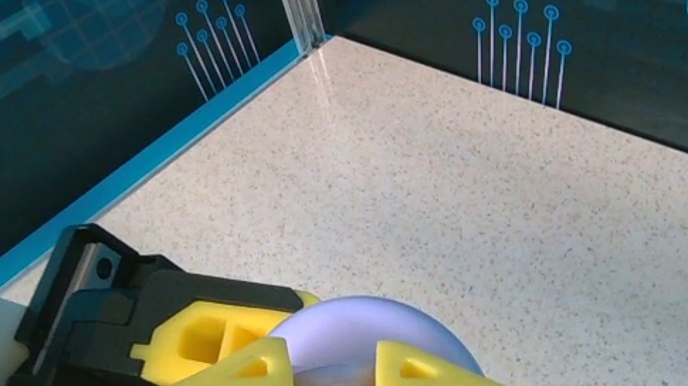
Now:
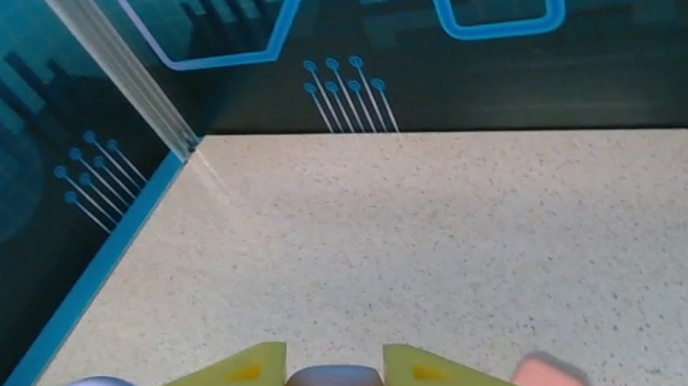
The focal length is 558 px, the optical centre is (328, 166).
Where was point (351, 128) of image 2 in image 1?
[503, 85]
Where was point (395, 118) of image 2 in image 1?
[561, 92]
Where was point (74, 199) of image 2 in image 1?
[185, 52]
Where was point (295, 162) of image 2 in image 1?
[428, 99]
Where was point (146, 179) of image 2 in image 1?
[260, 59]
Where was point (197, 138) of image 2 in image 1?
[325, 35]
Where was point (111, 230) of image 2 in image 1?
[209, 98]
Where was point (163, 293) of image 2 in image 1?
[246, 183]
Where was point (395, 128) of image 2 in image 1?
[556, 103]
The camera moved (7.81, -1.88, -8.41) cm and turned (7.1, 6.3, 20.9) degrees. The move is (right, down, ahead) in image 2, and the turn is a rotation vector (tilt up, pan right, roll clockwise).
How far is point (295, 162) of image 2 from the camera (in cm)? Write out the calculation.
Match in image 1: (428, 99)
Lens distortion: small
With the camera's turn undone = (428, 99) rotated by (-7.1, -6.3, -20.9) degrees = (349, 148)
Shift in x = 349 - 295 = 54 px
Pixels from centre = 349 - 328 = 21 px
Depth = (focal length * move right - pixels from centre * move ahead) / shift = (558 * 7.81 - 21 * (-8.41)) / 54 = (4357.98 - (-176.61)) / 54 = 4534.59 / 54 = 84.0 cm
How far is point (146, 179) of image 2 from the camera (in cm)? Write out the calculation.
Match in image 1: (260, 59)
Lens distortion: small
With the camera's turn undone = (260, 59) rotated by (-7.1, -6.3, -20.9) degrees = (177, 169)
Shift in x = 177 - 146 = 31 px
Pixels from centre = 177 - 328 = -151 px
Depth = (focal length * move right - pixels from centre * move ahead) / shift = (558 * 7.81 - (-151) * (-8.41)) / 31 = (4357.98 - 1269.91) / 31 = 3088.07 / 31 = 99.6 cm
